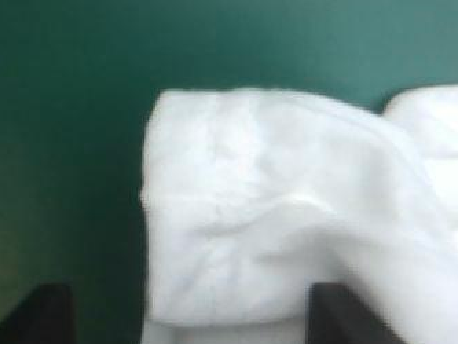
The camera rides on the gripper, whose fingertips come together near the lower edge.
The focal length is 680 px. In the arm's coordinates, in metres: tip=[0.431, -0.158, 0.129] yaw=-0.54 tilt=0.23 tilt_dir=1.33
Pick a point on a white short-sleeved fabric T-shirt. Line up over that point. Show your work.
White short-sleeved fabric T-shirt: at (277, 256)
Spot straight below the gripper: (199, 319)
Offset right in the picture ≈ 0.014 m
Offset up in the picture ≈ 0.012 m
Picture right, in the arm's axes = (cos(yaw), sin(yaw)) = (cos(-0.54), sin(-0.54)) = (0.858, -0.514)
Picture up, in the arm's axes = (-sin(yaw), cos(yaw)) = (0.514, 0.858)
Move = offset right × picture right + offset up × picture up = 0.014 × (0.858, -0.514) + 0.012 × (0.514, 0.858) = (0.018, 0.003) m
Target = tip + move = (0.431, -0.158) + (0.018, 0.003) = (0.449, -0.155) m
Length of the move = √(0.018² + 0.003²) = 0.018 m
Lined up before the move (within 0.02 m)? 0.018 < 0.02, so yes
